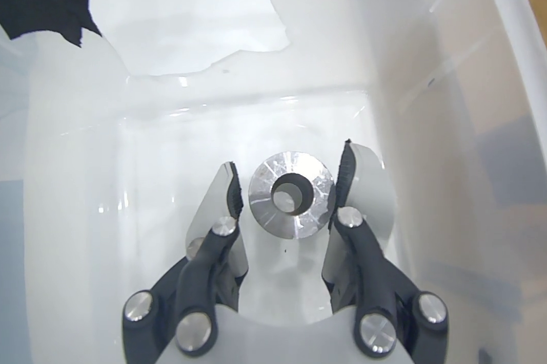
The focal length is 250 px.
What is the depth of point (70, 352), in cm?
12.9
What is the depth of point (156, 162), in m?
0.15
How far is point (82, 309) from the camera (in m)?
0.13
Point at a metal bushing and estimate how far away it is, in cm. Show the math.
Pixel: (292, 187)
Edges: (291, 151), (291, 238)
Apparent span = 238 - 151 = 87 px
Actual span ≈ 3.6 cm
Distance = focal length × actual span / apparent span = 250 × 3.6 / 87 = 10.3 cm
